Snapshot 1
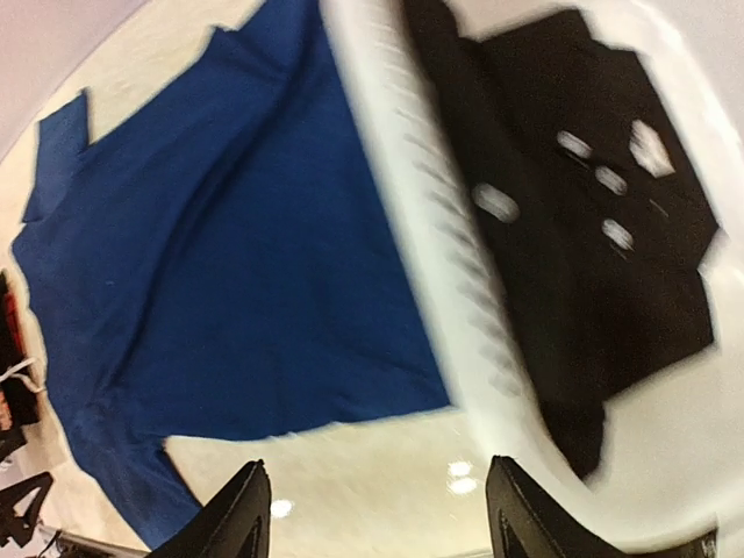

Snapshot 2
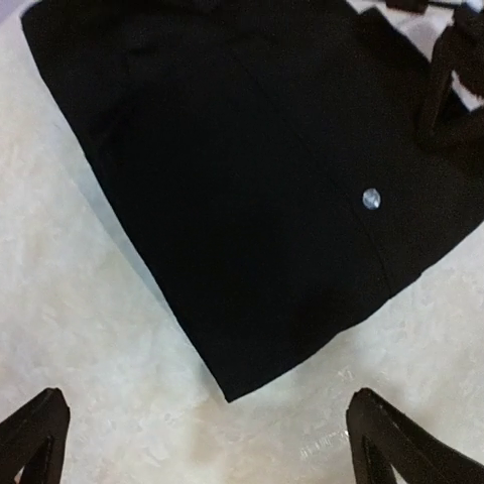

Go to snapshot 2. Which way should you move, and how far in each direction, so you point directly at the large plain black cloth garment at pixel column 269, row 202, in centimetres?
Right: 4.0 cm, then up: 1.5 cm

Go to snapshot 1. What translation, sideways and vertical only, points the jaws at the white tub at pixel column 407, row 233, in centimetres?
Right: 1.1 cm, then up: 4.2 cm

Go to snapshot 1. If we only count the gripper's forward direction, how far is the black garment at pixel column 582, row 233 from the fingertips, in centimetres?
17.6 cm

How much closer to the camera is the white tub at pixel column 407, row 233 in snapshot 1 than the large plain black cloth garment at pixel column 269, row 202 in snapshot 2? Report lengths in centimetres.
7.6 cm

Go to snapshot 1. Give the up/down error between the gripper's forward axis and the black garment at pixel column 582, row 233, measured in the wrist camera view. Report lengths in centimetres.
Up: 1.1 cm

